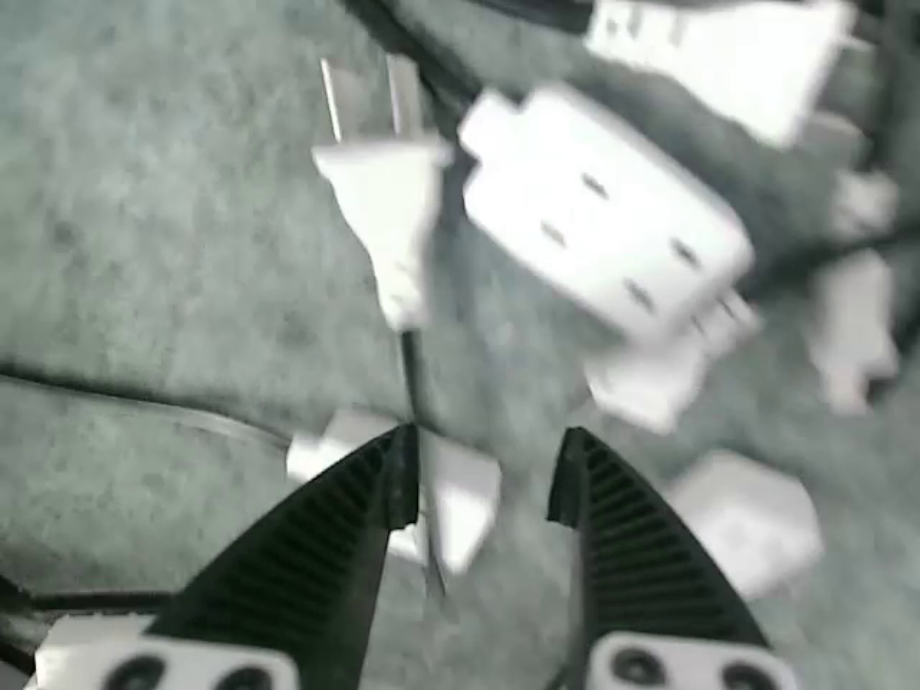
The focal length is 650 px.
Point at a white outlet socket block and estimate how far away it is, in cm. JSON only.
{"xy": [580, 197], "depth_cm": 12.7}
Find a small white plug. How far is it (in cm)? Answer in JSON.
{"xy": [467, 475], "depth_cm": 18.5}
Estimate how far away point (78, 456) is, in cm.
20.3
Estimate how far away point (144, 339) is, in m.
0.174
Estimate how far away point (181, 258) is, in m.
0.158
